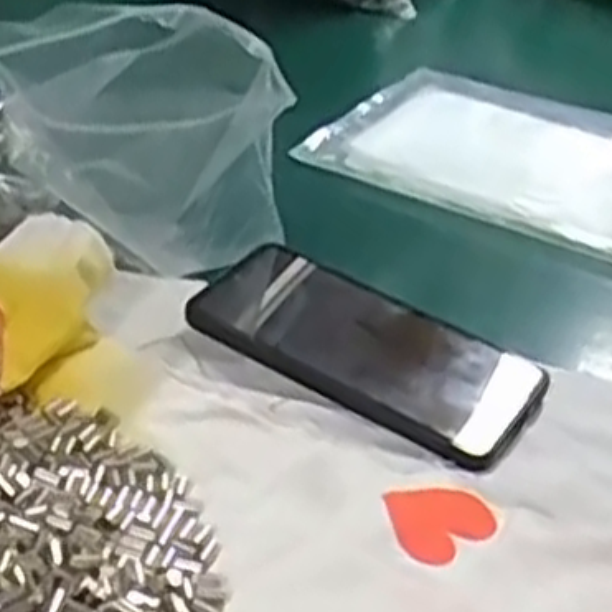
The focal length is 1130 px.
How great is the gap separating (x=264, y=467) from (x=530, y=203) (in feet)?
0.920

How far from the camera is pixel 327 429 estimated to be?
0.494 metres

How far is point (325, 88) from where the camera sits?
1.041 meters

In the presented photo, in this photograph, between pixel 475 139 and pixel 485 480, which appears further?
pixel 475 139

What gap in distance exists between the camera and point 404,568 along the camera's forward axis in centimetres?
43.3

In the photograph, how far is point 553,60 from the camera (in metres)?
1.137

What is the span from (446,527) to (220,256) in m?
0.208

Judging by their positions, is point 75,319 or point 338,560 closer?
point 338,560

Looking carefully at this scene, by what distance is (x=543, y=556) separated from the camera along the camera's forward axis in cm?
43.9

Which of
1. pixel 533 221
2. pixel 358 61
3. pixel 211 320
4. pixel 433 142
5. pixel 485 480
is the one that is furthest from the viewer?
pixel 358 61

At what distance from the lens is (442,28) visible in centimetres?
117.0

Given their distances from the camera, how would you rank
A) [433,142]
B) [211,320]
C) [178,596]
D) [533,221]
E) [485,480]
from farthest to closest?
1. [433,142]
2. [533,221]
3. [211,320]
4. [485,480]
5. [178,596]

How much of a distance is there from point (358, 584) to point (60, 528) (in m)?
0.114

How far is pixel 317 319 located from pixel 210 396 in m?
0.073

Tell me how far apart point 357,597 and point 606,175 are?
414mm

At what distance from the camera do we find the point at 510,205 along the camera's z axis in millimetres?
673

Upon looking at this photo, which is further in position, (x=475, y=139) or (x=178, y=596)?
(x=475, y=139)

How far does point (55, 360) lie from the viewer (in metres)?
0.517

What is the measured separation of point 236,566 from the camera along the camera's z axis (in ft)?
1.391

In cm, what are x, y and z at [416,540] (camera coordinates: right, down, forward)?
(4.4, 9.3, 44.5)

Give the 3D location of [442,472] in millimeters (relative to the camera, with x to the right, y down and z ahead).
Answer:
(57, 70, 472)

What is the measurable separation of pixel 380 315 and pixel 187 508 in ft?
0.500

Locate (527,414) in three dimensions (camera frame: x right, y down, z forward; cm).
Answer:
(10.1, 5.0, 51.3)
